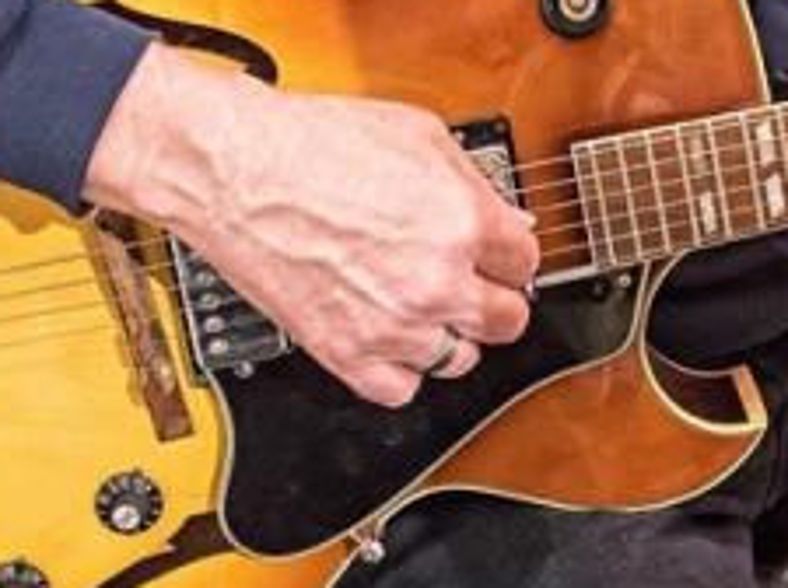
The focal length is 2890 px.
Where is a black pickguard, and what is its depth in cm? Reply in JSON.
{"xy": [376, 446], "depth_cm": 122.4}
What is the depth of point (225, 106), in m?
1.13
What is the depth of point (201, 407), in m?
1.21
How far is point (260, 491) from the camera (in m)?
1.21
